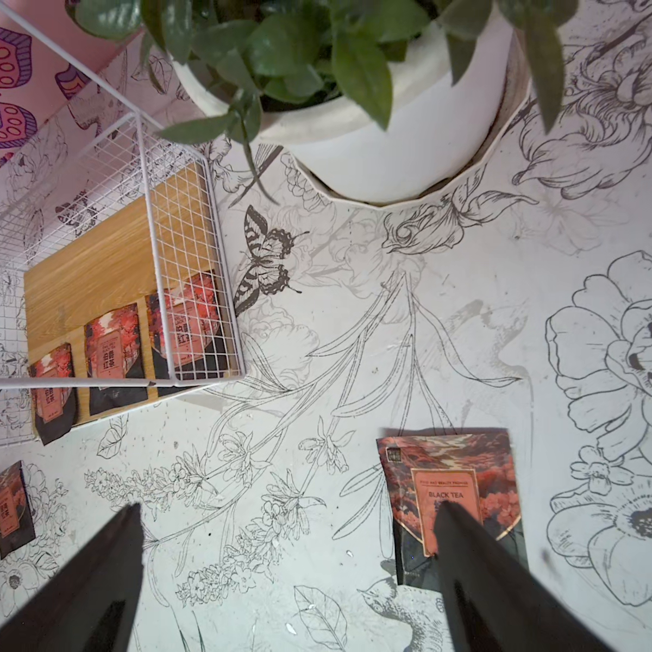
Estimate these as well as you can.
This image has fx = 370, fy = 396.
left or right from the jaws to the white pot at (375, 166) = right
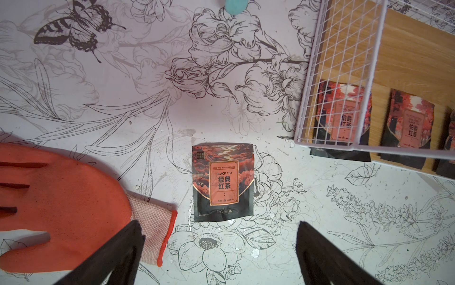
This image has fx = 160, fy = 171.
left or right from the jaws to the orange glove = left
